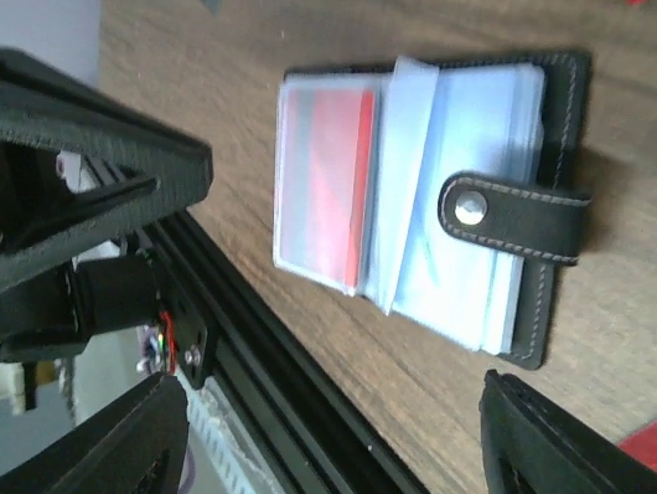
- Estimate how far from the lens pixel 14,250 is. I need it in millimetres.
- 145 millimetres
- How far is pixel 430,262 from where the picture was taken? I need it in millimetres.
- 183 millimetres
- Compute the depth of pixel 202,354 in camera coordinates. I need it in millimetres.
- 362 millimetres
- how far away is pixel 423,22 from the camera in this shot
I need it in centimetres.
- 18.6 centimetres
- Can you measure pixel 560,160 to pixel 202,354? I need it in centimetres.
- 29.1 centimetres
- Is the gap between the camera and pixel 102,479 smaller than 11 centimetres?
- yes
